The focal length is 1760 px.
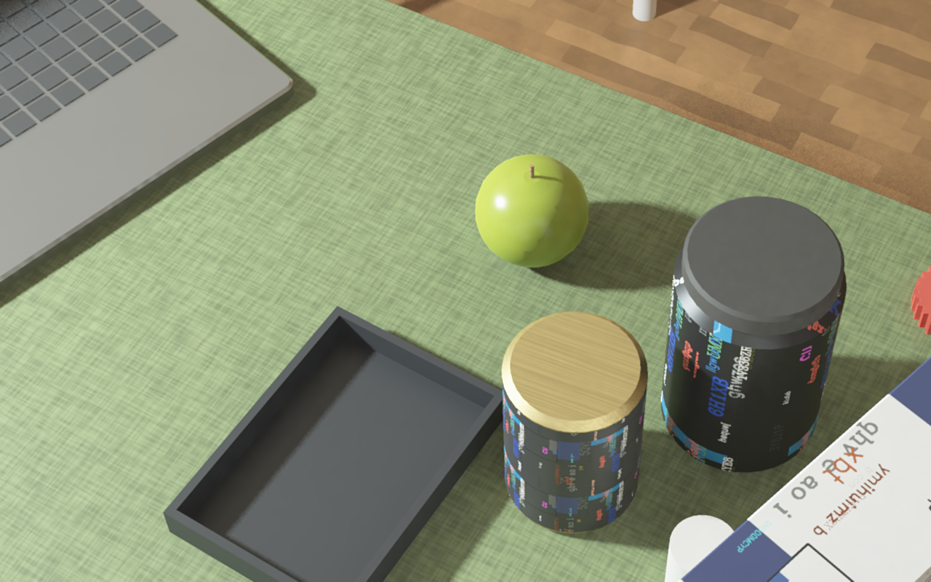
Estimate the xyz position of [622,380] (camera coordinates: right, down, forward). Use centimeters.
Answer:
(7.9, 4.5, 88.3)

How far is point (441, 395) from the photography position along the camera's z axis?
3.312ft

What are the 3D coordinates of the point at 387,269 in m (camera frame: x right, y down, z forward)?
(-0.048, -0.013, 1.070)

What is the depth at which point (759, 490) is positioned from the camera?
96.9 centimetres

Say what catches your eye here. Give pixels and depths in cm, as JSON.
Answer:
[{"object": "jar", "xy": [751, 332], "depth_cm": 87.1}, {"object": "tray", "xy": [337, 460], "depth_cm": 98.6}]

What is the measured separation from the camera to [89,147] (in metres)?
1.12

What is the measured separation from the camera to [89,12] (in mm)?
1194

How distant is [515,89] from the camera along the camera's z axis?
1.16m

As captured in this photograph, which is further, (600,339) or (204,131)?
(204,131)

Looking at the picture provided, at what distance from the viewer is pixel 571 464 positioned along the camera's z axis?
895 millimetres

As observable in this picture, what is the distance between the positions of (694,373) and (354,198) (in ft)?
0.93

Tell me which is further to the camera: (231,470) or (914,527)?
(231,470)

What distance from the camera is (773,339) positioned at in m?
0.87

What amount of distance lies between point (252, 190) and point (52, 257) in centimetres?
13.0

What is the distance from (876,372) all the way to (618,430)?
0.21 m

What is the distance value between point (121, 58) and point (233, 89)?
0.08m

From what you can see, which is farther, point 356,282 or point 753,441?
point 356,282

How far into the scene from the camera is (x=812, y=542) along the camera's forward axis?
61.4cm
